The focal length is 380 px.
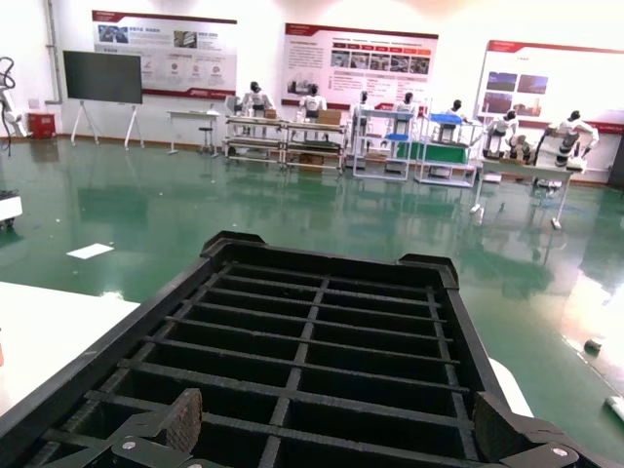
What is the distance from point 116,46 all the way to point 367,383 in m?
7.492

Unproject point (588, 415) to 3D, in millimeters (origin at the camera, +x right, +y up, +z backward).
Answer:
(1130, -739, -1556)

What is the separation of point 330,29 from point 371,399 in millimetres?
6575

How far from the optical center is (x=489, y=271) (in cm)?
293.7

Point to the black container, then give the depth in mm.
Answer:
[312,322], 418 mm

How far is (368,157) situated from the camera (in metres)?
6.112

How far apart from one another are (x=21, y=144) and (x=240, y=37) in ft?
12.753

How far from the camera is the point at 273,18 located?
601.1 centimetres

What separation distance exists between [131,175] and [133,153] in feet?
5.335

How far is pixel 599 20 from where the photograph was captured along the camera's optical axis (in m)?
5.389

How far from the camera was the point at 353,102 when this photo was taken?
244.92 inches

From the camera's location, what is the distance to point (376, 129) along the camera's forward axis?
6017 mm

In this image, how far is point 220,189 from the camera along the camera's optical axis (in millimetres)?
4615

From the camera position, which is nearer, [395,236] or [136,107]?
[395,236]

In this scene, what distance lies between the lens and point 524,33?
5591mm

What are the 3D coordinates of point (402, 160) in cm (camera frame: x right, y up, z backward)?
(133.1, 115.1, -577.6)

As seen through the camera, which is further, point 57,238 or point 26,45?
point 26,45

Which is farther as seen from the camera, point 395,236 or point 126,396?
point 395,236
